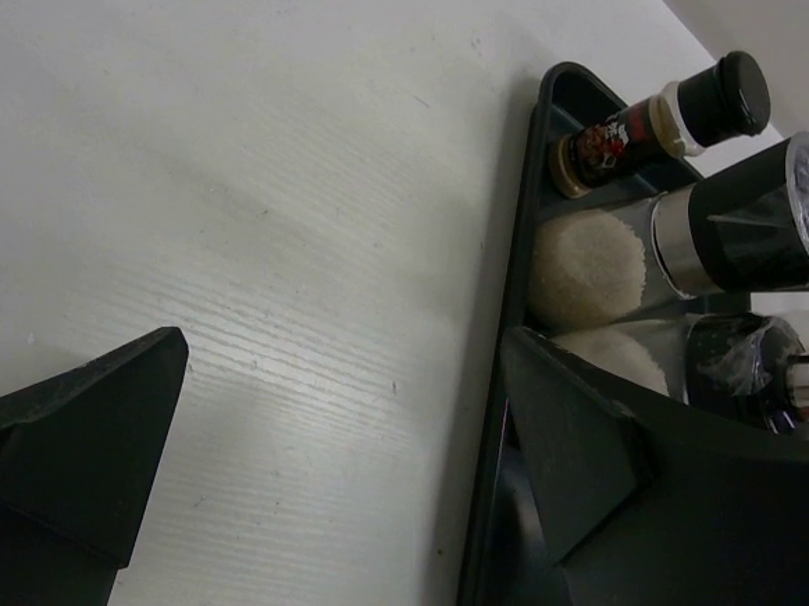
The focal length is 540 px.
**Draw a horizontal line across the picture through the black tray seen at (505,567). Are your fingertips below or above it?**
above

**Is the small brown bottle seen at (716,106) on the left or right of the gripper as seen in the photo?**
right

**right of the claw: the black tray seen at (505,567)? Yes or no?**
yes

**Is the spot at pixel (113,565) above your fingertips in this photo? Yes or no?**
no

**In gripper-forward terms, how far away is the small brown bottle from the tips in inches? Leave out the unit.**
5.6

